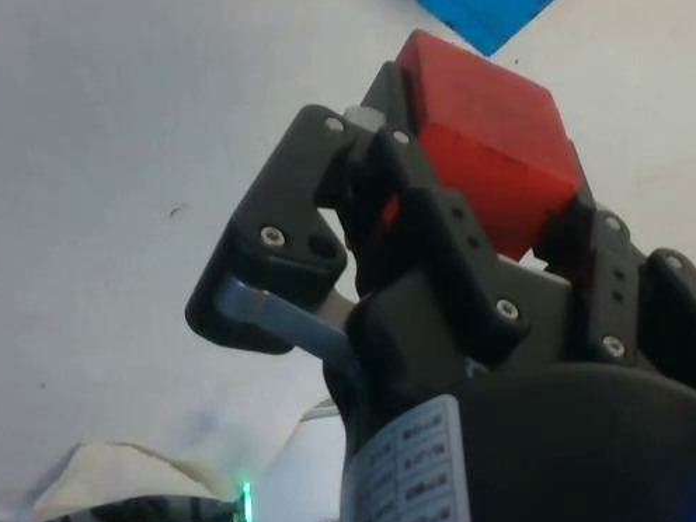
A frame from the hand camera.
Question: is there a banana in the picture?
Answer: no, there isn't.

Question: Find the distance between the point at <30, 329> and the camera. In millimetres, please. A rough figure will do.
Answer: 590 mm.

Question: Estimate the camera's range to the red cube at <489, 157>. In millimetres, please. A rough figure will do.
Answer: 207 mm.

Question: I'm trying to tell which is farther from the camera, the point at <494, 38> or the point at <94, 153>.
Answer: The point at <94, 153>.

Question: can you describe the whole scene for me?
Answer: a dark mechanical gripper with silver screws reaches in from the lower right and has a red block between its fingers. the surface underneath is whitish, with something blue at the top edge. near the bottom left there's some off-white material and a small green glow.

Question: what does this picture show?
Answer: a black robotic gripper is holding a block over a pale surface.

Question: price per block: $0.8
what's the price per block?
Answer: $0.8

